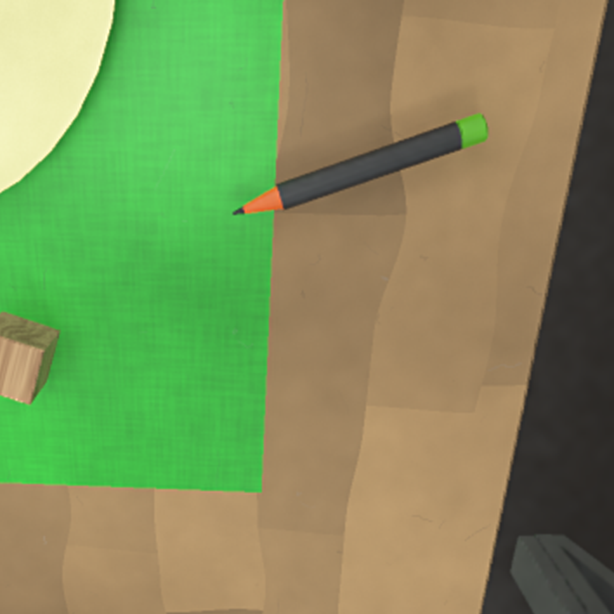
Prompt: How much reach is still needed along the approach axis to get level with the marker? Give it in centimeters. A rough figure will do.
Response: 22

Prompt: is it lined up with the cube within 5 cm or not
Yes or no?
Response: no

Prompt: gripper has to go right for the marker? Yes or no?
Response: yes

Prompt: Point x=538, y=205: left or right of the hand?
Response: right

